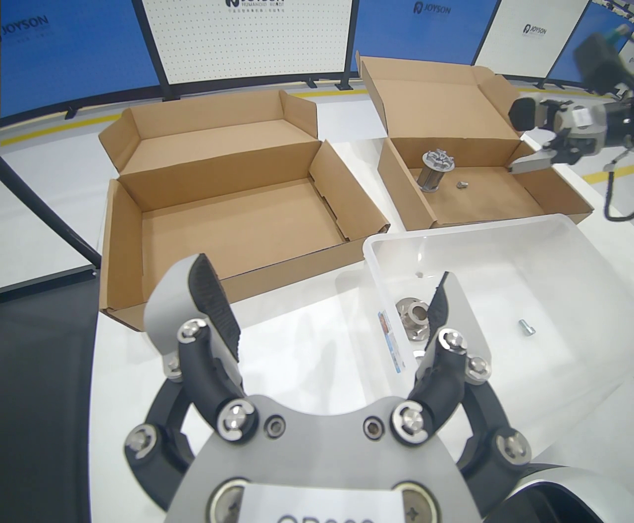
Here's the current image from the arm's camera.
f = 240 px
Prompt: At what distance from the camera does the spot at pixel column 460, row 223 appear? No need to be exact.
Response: ~16 inches

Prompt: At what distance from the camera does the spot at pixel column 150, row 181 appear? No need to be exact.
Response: ~14 inches

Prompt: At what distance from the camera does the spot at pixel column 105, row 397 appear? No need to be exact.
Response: ~10 inches

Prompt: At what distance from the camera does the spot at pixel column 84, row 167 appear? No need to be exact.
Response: ~47 inches

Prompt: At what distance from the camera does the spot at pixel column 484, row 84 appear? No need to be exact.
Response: ~21 inches

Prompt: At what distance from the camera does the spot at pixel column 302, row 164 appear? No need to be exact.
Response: ~17 inches

